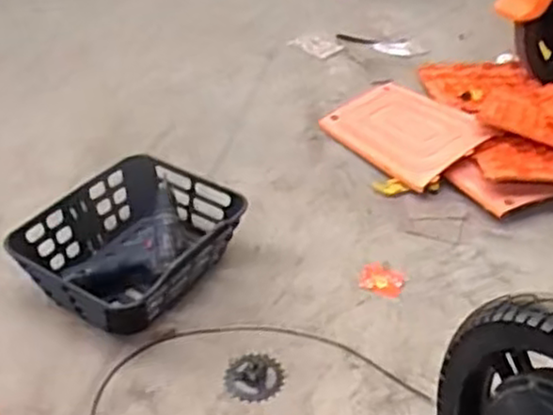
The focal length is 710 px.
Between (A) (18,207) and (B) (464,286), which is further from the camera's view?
(A) (18,207)

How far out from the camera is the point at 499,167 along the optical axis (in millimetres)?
1376

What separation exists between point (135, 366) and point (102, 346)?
0.072 metres

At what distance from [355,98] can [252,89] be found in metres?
0.244

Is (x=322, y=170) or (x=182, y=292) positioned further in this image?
(x=322, y=170)

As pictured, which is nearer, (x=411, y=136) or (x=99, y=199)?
(x=99, y=199)

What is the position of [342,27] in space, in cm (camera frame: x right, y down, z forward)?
(18.6, -50.2, 199.0)

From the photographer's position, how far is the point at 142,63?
1.740 m

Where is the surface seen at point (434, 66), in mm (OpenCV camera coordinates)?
(405, -361, 1807)

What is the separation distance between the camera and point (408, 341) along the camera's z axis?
1.111 meters

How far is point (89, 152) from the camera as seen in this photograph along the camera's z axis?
157.2 cm

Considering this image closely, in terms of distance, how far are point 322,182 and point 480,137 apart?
0.347 meters

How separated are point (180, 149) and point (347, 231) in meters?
0.430

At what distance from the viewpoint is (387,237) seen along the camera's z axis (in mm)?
1320

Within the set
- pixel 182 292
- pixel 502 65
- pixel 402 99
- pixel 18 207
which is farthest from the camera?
pixel 502 65

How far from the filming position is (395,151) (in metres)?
1.496

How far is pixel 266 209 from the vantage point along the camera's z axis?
4.474 feet

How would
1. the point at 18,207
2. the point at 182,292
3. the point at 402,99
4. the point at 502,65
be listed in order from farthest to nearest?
the point at 502,65 → the point at 402,99 → the point at 18,207 → the point at 182,292

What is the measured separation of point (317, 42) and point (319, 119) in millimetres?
375

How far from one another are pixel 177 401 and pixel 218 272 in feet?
0.903

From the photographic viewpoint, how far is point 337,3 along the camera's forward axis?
215.0 cm

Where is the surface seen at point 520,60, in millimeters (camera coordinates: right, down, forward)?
(631, -380, 1812)

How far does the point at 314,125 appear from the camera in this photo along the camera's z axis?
159.9 cm
